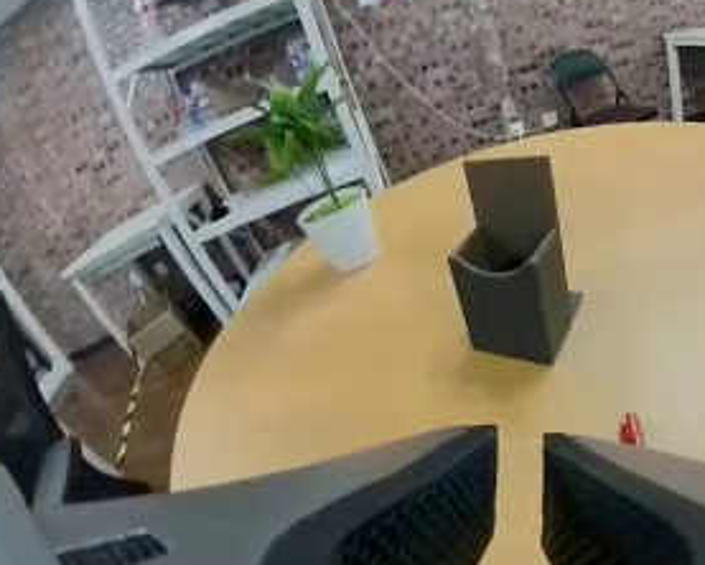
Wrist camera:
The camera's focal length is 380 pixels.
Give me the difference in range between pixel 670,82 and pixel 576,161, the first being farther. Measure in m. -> 1.15 metres
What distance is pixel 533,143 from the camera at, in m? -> 0.73 metres
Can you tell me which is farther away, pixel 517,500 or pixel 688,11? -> Pixel 688,11
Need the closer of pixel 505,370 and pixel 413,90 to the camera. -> Pixel 505,370
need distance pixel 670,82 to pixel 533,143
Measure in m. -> 2.19 metres
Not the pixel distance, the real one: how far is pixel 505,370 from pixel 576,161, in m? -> 0.47 metres
